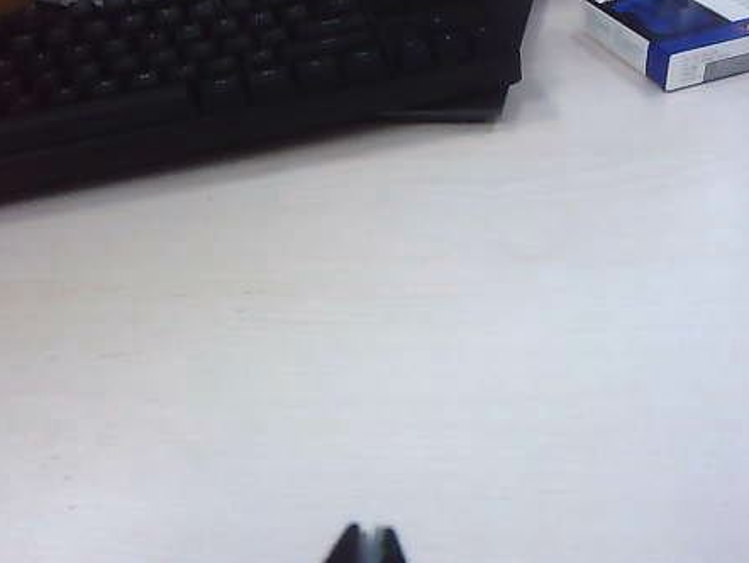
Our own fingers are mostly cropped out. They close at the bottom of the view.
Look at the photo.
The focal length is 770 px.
**Question:** Check whether the white-and-blue box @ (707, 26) lies right of the TCP. (yes/no)
**Answer:** yes

**Question:** how far forward along the gripper's axis is the white-and-blue box relative to the finger tips
(Unit: centimetres) Reply in plain English.
**Answer:** Ignoring sideways offset, the white-and-blue box is ahead of the fingertips along the gripper's pointing direction by 37.2 centimeters.

